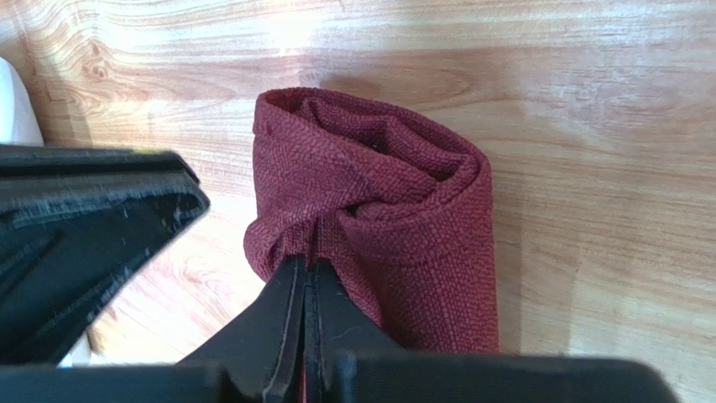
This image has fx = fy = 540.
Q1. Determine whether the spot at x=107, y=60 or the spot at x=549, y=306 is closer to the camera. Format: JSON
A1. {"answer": "spot at x=549, y=306"}

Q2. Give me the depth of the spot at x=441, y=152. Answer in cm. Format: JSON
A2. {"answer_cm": 12.6}

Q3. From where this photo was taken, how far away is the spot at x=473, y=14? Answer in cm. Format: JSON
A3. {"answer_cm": 12.6}

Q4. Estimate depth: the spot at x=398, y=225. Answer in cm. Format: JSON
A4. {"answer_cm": 11.6}

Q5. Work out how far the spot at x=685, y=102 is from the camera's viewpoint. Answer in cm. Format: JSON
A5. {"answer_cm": 10.5}

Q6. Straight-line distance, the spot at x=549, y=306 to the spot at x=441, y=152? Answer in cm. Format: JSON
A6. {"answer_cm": 4.7}

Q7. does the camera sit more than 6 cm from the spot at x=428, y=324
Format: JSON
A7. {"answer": true}

